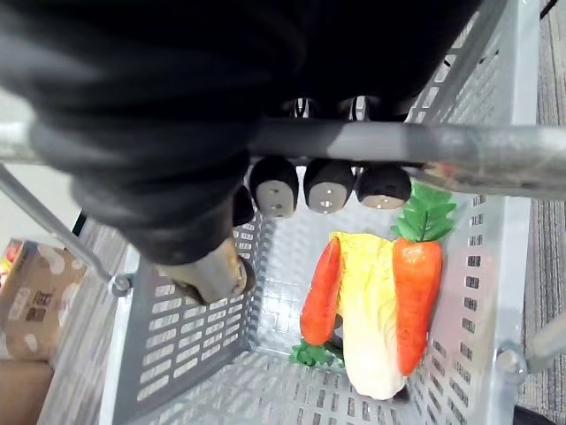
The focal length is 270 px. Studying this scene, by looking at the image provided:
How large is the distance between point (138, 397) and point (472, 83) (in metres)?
0.33

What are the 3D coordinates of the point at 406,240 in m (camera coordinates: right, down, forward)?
(0.110, 0.015, 0.226)

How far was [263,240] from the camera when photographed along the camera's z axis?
36.8cm

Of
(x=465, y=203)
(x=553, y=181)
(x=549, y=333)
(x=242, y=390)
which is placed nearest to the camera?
(x=553, y=181)

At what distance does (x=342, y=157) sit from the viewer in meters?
0.08

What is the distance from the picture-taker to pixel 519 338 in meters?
0.12

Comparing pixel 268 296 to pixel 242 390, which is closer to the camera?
pixel 242 390

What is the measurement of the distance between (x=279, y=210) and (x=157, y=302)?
0.16 m

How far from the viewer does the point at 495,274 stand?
5.10 inches

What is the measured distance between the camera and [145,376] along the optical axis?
0.21 metres

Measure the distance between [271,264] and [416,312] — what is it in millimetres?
188

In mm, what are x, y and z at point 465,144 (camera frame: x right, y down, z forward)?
(47, -19, 66)

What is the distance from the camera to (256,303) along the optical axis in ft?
1.18

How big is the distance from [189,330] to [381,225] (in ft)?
0.80

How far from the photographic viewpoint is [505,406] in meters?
0.12

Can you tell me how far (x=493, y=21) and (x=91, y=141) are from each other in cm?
22.9

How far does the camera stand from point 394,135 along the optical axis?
71 mm

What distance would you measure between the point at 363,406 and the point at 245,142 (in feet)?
0.90

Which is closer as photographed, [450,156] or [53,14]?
[53,14]

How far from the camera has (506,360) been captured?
0.12 metres

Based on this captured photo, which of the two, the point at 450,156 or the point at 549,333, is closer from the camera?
the point at 450,156

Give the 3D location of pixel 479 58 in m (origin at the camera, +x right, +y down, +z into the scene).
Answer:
(0.138, -0.111, 0.179)

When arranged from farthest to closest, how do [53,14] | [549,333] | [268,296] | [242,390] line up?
1. [268,296]
2. [242,390]
3. [549,333]
4. [53,14]
